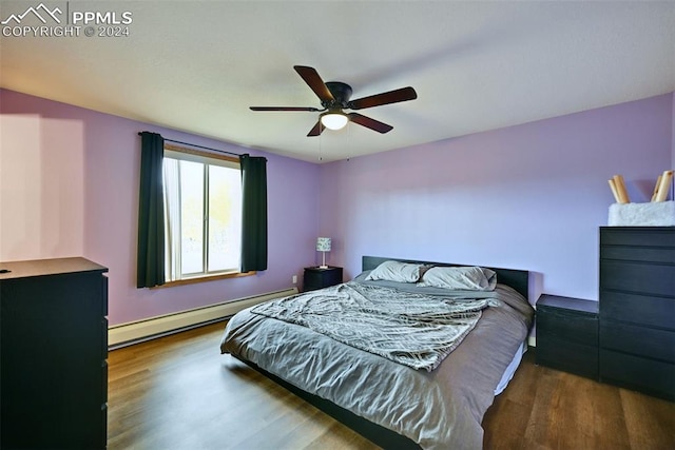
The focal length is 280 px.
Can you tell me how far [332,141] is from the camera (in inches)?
149

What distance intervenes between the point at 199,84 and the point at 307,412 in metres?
2.62

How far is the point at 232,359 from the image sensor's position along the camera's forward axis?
2705mm

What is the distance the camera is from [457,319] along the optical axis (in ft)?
7.42

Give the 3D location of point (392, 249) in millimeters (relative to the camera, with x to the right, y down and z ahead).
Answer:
(823, 361, 4203)

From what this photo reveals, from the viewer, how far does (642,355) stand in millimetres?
2197

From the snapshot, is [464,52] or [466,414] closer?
[466,414]

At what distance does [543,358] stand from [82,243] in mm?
4566

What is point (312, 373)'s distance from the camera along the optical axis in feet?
6.19

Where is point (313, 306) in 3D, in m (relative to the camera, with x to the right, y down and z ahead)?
(-0.22, 0.76, 2.65)

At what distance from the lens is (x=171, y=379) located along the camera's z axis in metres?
2.35

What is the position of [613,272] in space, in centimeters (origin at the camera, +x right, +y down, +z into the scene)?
(228, 39, 234)

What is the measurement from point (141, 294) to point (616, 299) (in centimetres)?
456

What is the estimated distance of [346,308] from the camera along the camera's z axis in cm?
262

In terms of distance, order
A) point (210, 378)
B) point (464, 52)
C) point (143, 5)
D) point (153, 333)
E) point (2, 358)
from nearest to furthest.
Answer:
point (2, 358), point (143, 5), point (464, 52), point (210, 378), point (153, 333)

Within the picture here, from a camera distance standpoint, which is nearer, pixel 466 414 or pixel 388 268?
pixel 466 414

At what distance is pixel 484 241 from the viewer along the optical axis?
3.40 m

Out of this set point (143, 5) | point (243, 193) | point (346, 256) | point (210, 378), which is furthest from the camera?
point (346, 256)

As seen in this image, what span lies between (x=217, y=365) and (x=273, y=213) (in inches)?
92.7

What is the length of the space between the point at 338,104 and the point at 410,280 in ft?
7.26

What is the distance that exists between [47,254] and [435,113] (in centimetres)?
392

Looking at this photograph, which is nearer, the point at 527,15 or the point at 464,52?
the point at 527,15

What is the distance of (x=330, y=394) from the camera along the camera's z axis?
1770 millimetres
